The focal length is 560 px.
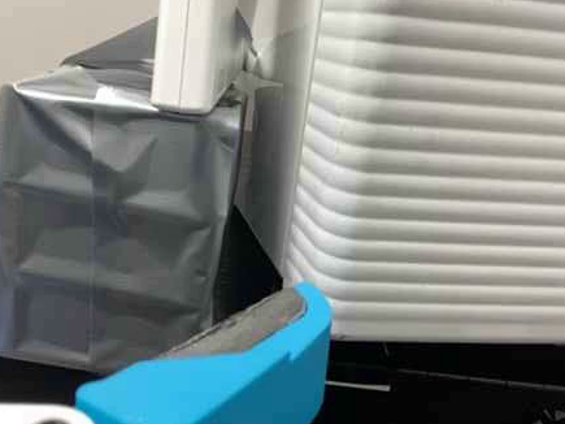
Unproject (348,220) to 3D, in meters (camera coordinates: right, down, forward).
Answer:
(0.021, 0.003, 0.184)

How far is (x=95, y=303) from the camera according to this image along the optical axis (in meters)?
0.213

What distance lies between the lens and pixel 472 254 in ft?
0.640

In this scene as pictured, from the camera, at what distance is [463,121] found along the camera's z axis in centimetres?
18.0

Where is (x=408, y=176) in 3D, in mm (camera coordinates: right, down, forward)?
(39, -11, 182)

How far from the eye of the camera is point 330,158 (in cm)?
18.4

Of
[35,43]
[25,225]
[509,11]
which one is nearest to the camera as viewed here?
[509,11]

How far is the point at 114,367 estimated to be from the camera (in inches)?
8.80

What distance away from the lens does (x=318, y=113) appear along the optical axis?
0.192 metres

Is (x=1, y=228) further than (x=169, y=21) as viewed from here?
Yes

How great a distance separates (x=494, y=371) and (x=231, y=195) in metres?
0.153

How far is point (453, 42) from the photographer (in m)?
0.172

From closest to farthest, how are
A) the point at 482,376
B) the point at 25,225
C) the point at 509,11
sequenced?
the point at 509,11 < the point at 25,225 < the point at 482,376

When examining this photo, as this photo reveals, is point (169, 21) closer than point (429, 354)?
Yes

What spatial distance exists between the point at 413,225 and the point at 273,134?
3.33 inches

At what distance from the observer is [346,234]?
0.608ft

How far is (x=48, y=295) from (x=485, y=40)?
0.174m

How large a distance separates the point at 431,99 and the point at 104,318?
0.465 feet

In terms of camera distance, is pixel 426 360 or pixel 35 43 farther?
pixel 35 43

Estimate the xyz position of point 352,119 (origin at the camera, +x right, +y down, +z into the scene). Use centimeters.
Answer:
(2.1, -2.8, 17.7)

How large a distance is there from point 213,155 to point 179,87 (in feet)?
0.085

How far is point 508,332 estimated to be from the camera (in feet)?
0.682

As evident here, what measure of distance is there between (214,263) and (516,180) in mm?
104
